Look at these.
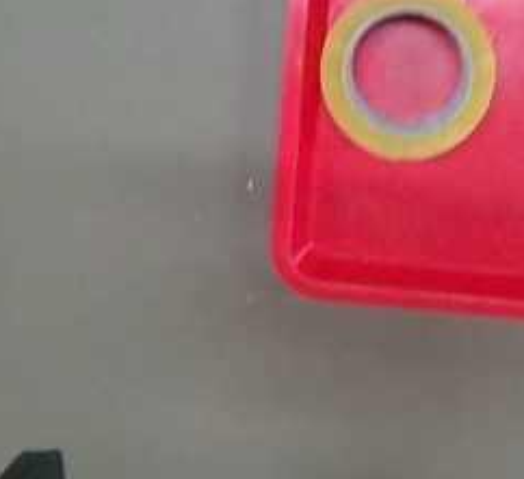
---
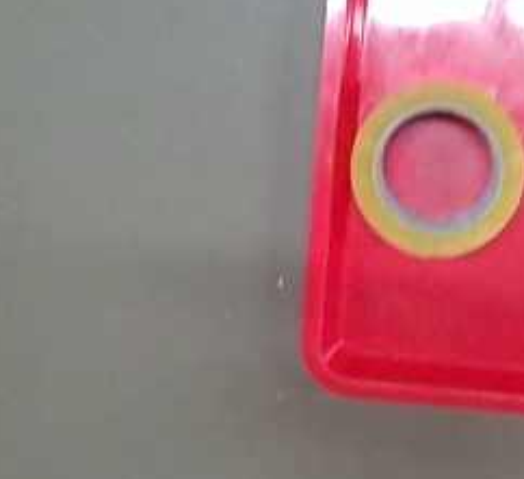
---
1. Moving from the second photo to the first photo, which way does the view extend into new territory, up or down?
down
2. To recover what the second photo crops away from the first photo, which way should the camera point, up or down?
down
